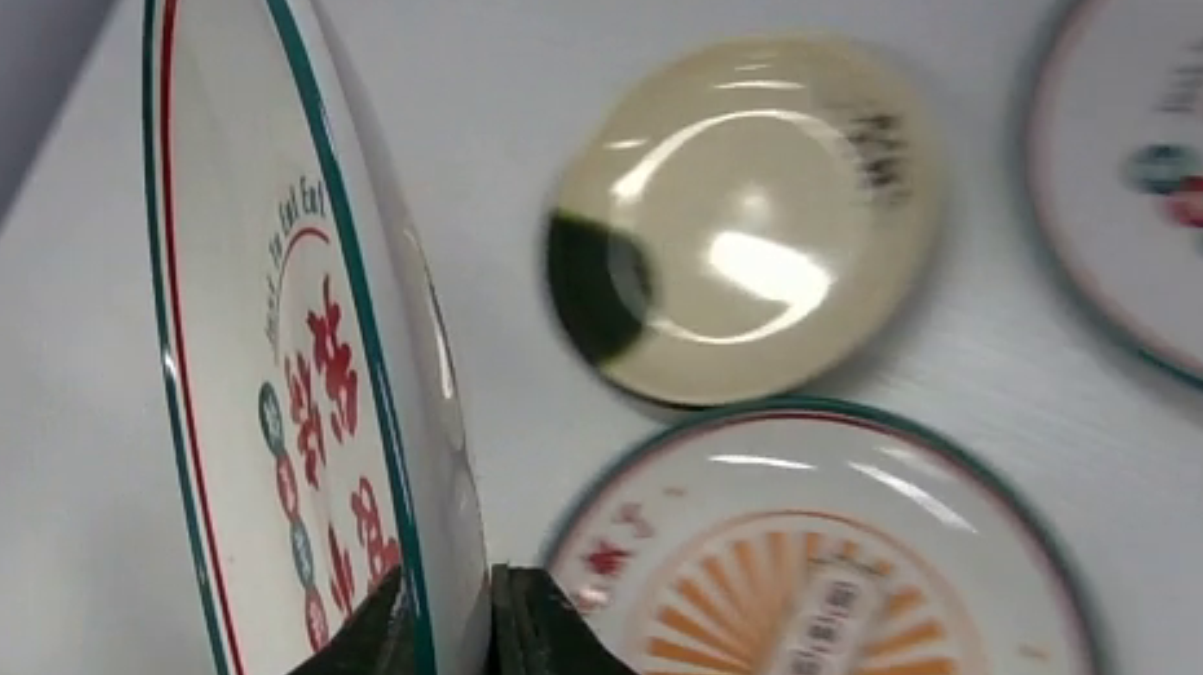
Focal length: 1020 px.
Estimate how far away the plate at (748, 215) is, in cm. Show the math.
Real size ~ 15.5 cm
Edges: (556, 314), (931, 126)
Apparent size = sqrt((931 - 556)**2 + (314 - 126)**2) = 419 px
Distance from the camera = focal length * real size / apparent size = 1020 * 15.5 / 419 = 37.7 cm
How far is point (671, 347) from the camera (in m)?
0.405
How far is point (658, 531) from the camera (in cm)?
39.9
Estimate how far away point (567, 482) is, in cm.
42.4
